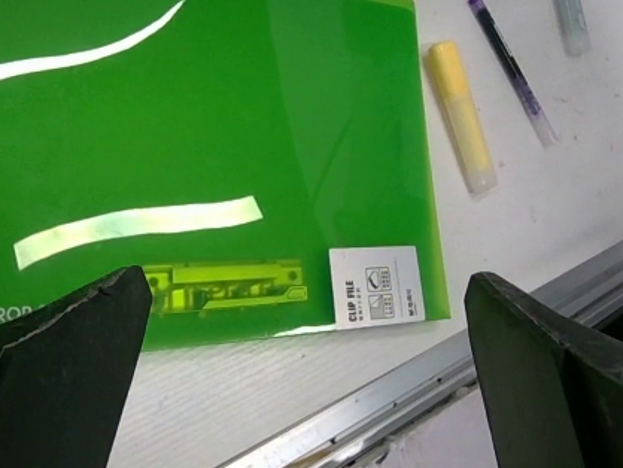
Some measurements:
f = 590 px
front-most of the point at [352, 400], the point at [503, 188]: point at [352, 400]
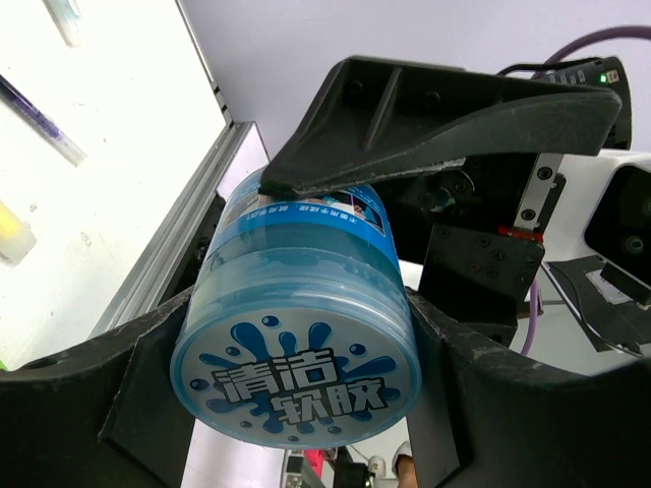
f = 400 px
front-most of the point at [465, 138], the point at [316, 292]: point at [316, 292]
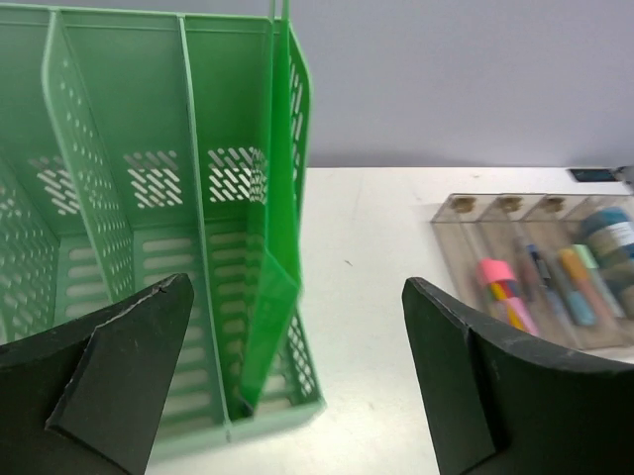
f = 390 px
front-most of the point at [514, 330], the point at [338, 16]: point at [514, 330]
